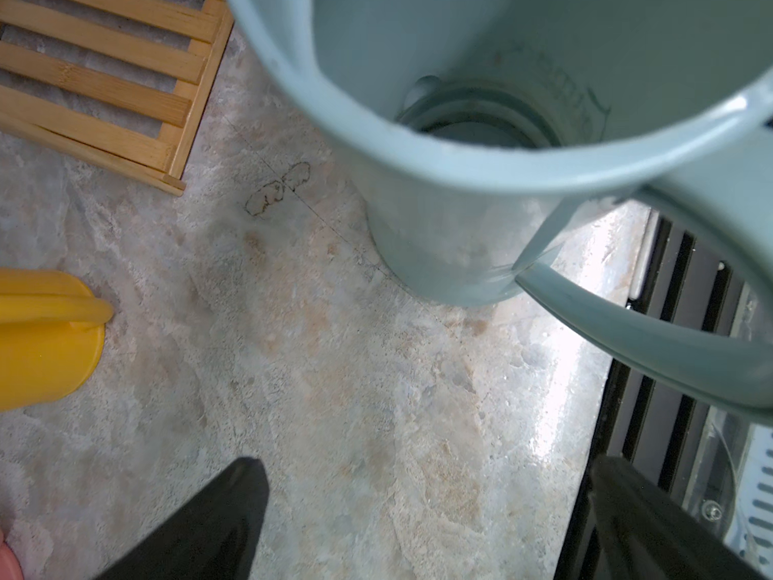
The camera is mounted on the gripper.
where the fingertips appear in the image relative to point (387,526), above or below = above
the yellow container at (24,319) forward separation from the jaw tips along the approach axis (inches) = 3.8
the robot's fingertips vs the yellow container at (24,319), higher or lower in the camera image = lower
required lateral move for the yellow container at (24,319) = left
